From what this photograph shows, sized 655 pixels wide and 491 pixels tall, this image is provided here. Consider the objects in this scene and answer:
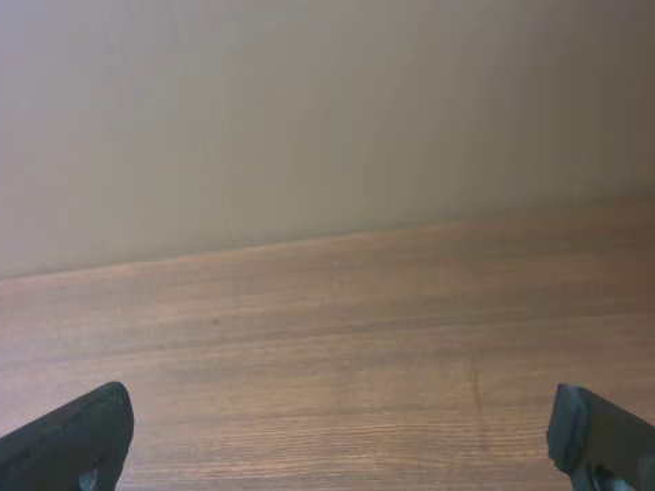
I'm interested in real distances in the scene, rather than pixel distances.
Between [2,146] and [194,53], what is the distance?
12.26 inches

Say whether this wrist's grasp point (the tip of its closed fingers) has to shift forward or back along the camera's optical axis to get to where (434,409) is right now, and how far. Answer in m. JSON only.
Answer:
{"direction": "forward", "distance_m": 0.227}

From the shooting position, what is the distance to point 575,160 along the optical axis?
0.561 m

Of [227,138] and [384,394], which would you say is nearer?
[384,394]

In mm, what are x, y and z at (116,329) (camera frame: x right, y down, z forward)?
(-240, 96, 515)

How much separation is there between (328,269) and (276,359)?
0.164 meters

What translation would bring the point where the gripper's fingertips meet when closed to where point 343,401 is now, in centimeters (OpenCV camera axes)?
(0.9, 8.8, 25.2)

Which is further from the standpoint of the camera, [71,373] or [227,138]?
[227,138]

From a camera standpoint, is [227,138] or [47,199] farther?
[47,199]

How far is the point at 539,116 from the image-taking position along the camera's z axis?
1.774 feet

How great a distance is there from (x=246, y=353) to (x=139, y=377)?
4.03 inches

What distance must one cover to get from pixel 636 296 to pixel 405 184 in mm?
303

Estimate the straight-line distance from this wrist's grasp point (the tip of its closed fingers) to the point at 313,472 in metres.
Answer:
0.233

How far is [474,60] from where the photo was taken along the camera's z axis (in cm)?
51.9

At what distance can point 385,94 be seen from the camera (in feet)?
1.794

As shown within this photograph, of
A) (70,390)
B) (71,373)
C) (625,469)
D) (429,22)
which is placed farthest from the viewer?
(429,22)

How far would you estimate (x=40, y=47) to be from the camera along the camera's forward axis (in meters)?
0.556

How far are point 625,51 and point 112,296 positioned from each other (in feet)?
2.307

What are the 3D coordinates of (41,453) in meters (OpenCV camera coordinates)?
(-0.043, 0.031, 0.068)

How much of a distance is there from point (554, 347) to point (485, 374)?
0.214ft

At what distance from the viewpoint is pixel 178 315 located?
0.514 meters

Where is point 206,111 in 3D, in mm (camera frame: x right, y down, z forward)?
(-155, -173, 576)

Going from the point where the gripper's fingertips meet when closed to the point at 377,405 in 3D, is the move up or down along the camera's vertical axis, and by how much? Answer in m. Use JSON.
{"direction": "down", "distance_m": 0.087}

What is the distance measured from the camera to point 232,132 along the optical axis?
58.6 centimetres

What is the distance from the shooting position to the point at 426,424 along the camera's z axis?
1.020 ft

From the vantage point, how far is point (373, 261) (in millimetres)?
543

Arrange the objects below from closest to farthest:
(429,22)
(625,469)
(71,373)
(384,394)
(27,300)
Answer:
(625,469) → (384,394) → (71,373) → (429,22) → (27,300)
